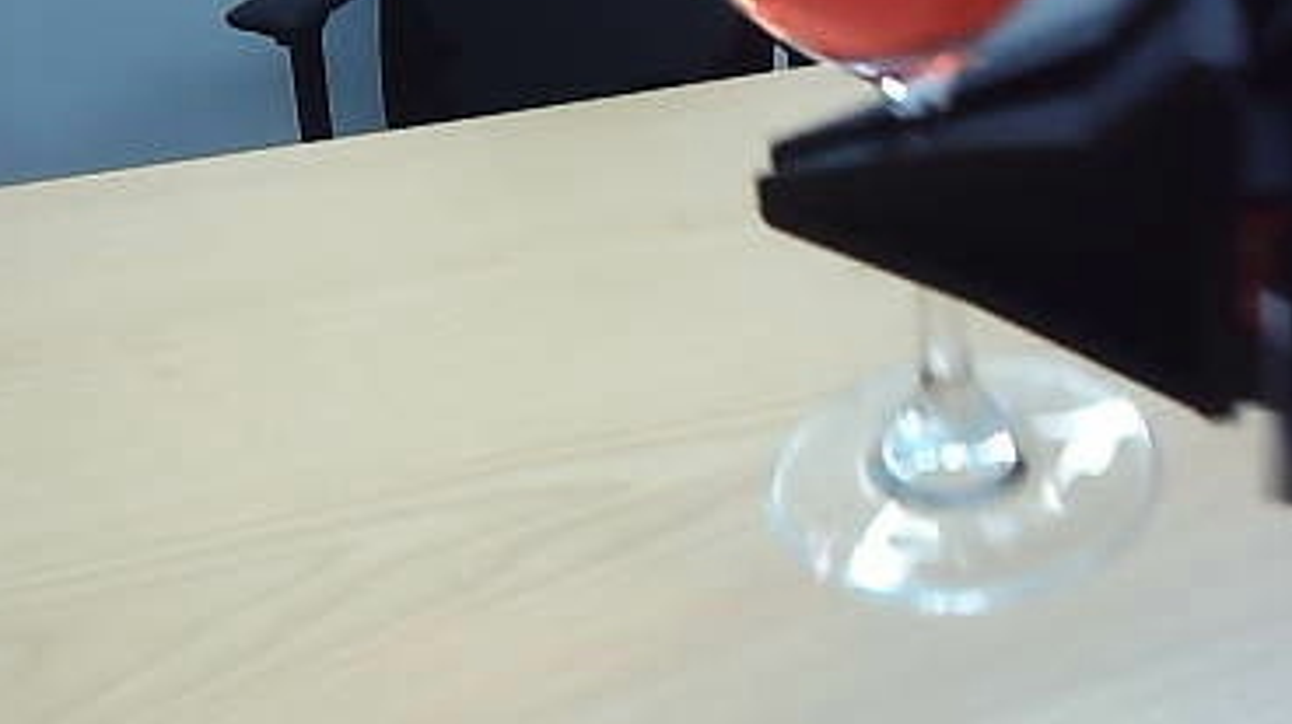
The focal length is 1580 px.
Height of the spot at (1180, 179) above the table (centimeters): 15.7
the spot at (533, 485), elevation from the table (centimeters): 0.0
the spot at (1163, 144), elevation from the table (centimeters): 16.1
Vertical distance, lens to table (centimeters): 22.7
